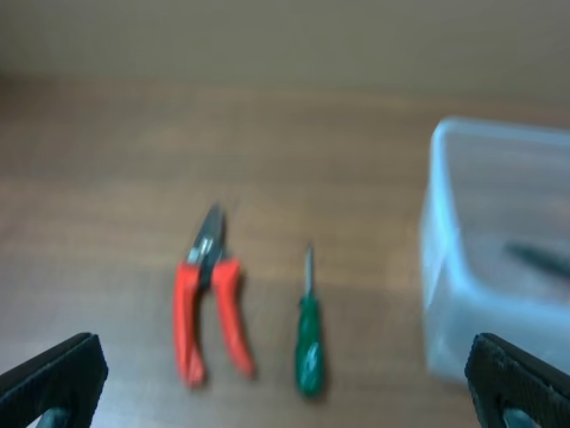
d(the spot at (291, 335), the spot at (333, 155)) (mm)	249
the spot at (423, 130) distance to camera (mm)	511
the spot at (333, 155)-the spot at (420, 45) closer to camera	spot at (333, 155)
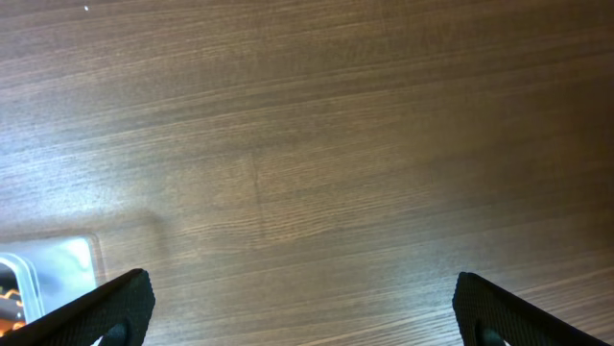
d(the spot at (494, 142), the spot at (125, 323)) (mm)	380
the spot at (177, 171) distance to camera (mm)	329
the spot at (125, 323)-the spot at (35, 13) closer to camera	spot at (125, 323)
